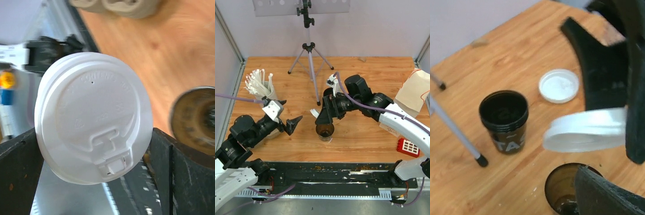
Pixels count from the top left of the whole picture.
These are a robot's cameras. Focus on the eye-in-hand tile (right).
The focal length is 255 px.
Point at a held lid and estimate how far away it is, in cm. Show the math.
Position in the image: (587, 130)
Edges: (543, 136), (625, 126)
Size in pixels = √((625 - 543)² + (136 - 126)²) = 83 px
Actual size ≈ 6.1 cm
Depth = focal length · actual size / size in pixels = 255 · 6.1 / 83 = 18.7 cm
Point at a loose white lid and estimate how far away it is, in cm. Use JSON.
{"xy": [559, 86], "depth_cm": 60.9}
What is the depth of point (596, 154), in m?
0.49
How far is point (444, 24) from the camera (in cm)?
71.4
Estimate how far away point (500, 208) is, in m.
0.46
